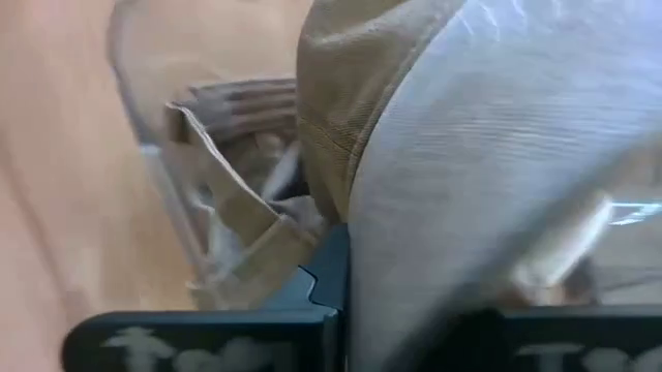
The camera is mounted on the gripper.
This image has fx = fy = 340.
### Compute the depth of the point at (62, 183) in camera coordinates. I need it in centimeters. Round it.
17 cm

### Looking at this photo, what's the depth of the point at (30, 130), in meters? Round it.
0.17 m

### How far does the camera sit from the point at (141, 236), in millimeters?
185 mm

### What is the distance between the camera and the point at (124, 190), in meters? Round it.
0.18 m

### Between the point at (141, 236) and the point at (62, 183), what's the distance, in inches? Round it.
2 in

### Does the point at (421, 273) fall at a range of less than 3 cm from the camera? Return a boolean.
false

